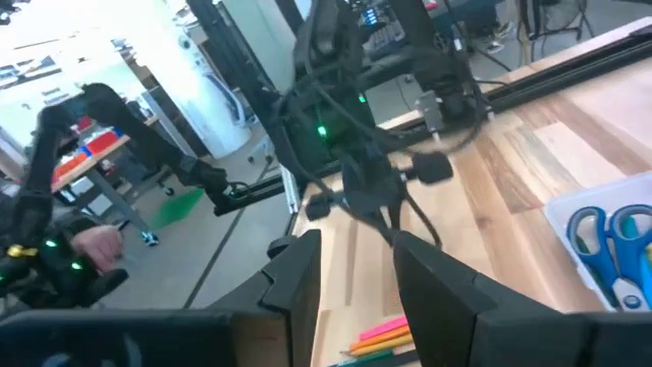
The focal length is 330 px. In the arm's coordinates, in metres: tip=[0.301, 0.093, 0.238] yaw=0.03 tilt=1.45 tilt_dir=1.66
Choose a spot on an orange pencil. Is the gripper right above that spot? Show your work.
Orange pencil: at (399, 331)
Spot straight below the gripper: below the picture
Error right in the picture ≈ -0.038 m
Error up in the picture ≈ 0.155 m
Picture right, in the arm's axes = (cos(yaw), sin(yaw)) = (cos(0.03), sin(0.03)) = (1.000, 0.030)
Picture up, in the arm's axes = (-sin(yaw), cos(yaw)) = (-0.030, 1.000)
Move = error right × picture right + error up × picture up = -0.038 × (1.000, 0.030) + 0.155 × (-0.030, 1.000) = (-0.043, 0.154) m
Target = tip + move = (0.301, 0.093) + (-0.043, 0.154) = (0.258, 0.247) m
Distance to move = √((-0.043)² + 0.154²) = 0.160 m
Lined up (within 0.02 m)? 0.160 ≥ 0.02, so no
